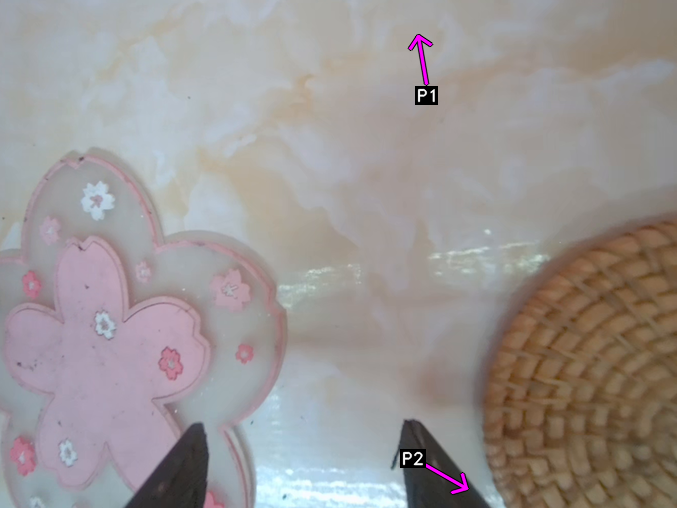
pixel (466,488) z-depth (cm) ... 7.7
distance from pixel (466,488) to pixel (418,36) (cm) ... 11.0
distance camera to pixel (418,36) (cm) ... 10.4
